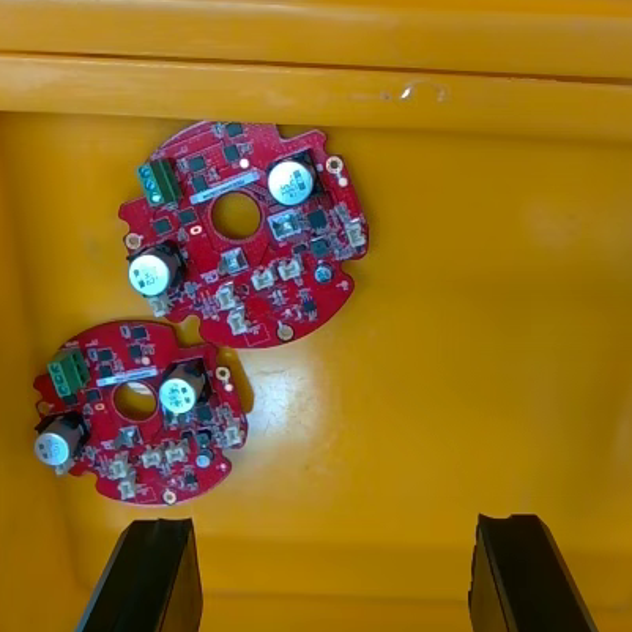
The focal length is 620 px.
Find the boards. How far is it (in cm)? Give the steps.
Pixel: (241, 230)
Opposite edges: (130, 230), (366, 241)
Apparent size = sqrt((366 - 130)^2 + (241 - 230)^2) = 236 px
True size ≈ 9.2 cm
Distance = focal length * true size / apparent size = 620 * 9.2 / 236 = 24.2 cm
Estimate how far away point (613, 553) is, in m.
0.315
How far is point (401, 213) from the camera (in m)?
0.243
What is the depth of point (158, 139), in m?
0.234
